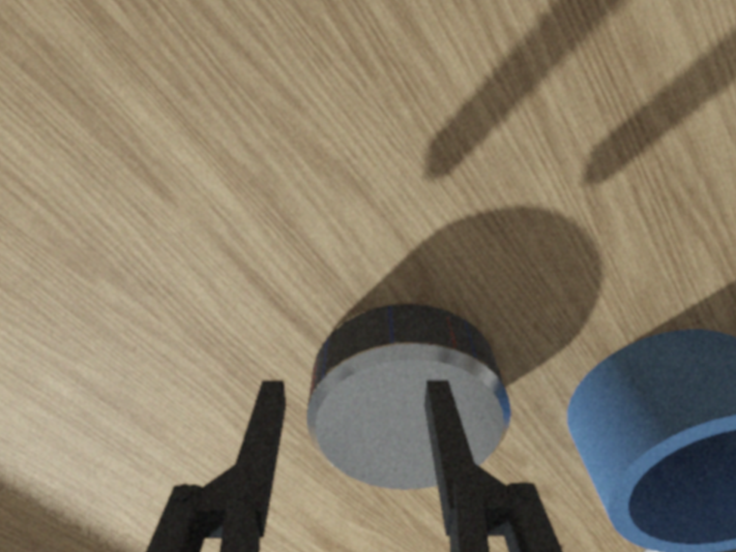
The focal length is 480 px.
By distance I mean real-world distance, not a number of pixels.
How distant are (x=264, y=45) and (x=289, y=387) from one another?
150mm

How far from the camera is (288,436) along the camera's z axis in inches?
9.79

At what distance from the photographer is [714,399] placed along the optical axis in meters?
0.180

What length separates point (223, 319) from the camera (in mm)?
210

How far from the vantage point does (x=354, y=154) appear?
0.172m

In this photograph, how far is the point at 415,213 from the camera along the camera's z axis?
0.603ft

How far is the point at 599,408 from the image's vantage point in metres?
0.212

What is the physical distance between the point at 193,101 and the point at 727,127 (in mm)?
186

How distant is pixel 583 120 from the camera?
0.544ft

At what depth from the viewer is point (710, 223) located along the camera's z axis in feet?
0.612

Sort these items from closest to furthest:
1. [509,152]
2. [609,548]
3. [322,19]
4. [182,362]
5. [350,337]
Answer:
[322,19], [509,152], [350,337], [182,362], [609,548]

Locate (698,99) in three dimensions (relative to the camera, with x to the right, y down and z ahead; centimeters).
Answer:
(11.2, -6.0, 16.2)

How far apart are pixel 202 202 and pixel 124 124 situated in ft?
0.121

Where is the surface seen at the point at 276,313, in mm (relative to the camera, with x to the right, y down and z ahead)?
(-40, 16, 208)

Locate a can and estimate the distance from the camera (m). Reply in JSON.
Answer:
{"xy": [390, 387], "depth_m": 0.183}

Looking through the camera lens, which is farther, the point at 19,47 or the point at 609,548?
the point at 609,548

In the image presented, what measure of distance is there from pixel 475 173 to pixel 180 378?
0.540 ft

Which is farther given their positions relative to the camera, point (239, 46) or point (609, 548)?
point (609, 548)
